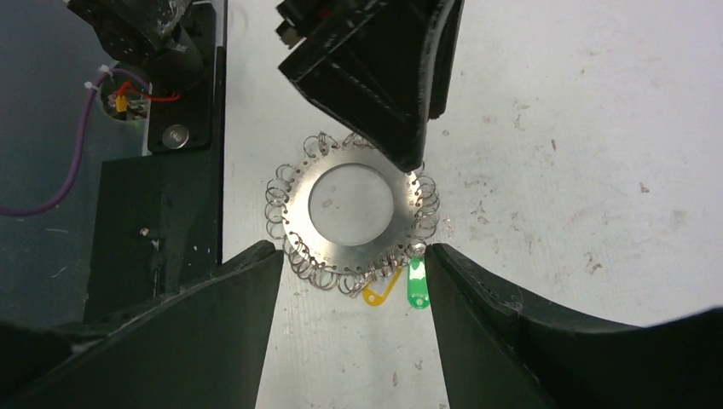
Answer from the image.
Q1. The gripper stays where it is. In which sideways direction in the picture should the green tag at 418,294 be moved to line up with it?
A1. Left

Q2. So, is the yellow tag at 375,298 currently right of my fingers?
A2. Yes

